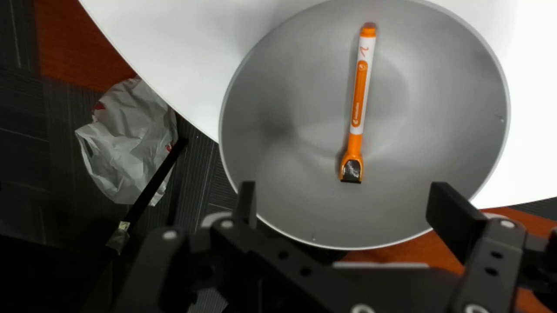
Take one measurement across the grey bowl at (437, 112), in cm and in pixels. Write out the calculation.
Real size: about 16.9 cm
Opposite edges: (220, 124), (506, 124)
Size in pixels = 506 - 220 = 286 px
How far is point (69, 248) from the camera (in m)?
1.458
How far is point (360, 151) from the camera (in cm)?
26.5
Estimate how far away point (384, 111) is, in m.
0.251
